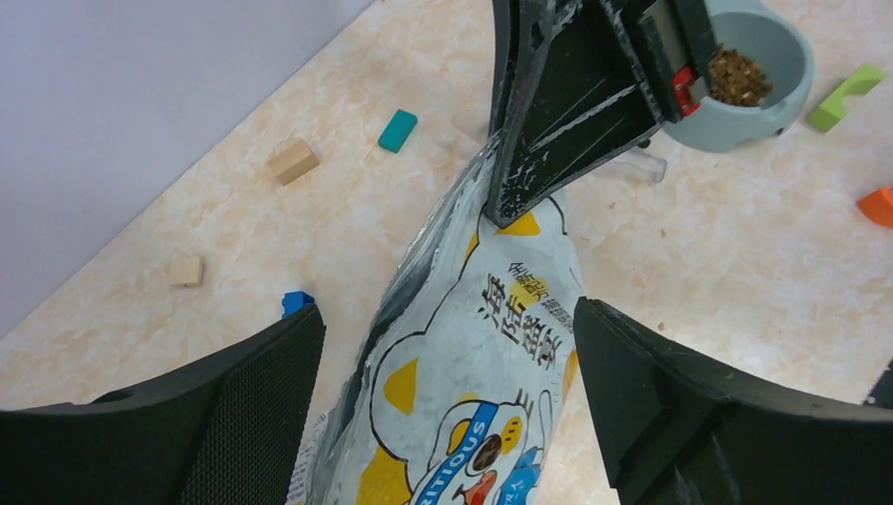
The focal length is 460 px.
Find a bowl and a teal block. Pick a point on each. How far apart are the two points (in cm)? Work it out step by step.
Bowl: pixel (752, 28), depth ≈ 49.1 cm
Teal block: pixel (404, 120), depth ≈ 53.4 cm
Offset across the image ≈ 39.3 cm
Depth offset = 53.4 - 49.1 = 4.3 cm
Straight-line distance = √(offset across the image² + depth offset²) = √(39.3² + 4.3²) = 39.5 cm
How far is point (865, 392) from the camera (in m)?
0.40
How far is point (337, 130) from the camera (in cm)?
55.7
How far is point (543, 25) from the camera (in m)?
0.15
